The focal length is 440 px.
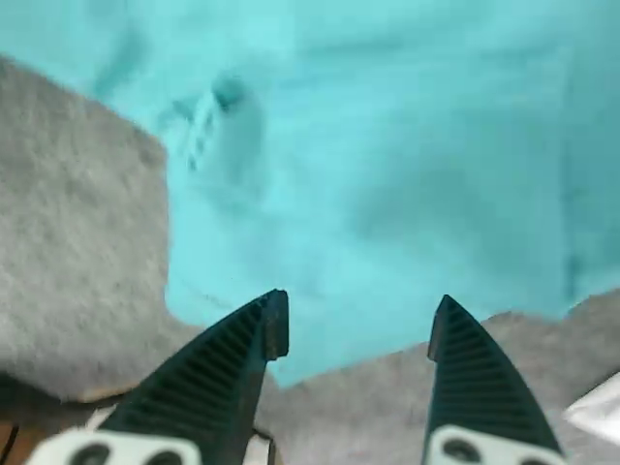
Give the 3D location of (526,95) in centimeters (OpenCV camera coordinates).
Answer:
(7.1, -4.3, 14.3)

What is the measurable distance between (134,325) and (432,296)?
138 mm

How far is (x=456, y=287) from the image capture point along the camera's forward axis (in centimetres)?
18.2

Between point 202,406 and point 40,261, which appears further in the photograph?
point 40,261

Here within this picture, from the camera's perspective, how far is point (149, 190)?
0.558 ft

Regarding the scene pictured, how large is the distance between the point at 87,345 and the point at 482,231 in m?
0.191

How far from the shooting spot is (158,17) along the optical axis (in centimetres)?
13.7

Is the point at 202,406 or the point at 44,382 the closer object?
the point at 202,406

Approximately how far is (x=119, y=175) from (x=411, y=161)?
109 mm

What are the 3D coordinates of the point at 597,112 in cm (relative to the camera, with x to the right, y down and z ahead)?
(9.6, -3.8, 14.4)

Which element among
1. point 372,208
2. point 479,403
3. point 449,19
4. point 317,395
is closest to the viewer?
point 479,403

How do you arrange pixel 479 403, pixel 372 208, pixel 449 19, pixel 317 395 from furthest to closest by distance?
pixel 317 395 → pixel 372 208 → pixel 449 19 → pixel 479 403

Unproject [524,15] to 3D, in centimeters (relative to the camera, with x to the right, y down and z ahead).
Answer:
(6.5, -6.3, 13.0)

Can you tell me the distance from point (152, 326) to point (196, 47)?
0.426 feet

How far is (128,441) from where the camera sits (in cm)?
7.3

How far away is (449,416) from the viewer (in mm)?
82

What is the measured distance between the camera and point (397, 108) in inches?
5.81

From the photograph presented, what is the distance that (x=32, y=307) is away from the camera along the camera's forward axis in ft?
0.677

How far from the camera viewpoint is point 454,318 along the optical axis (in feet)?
0.371

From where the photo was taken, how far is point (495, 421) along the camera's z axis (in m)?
0.079

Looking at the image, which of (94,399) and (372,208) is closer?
(372,208)

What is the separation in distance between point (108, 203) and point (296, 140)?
0.262 feet
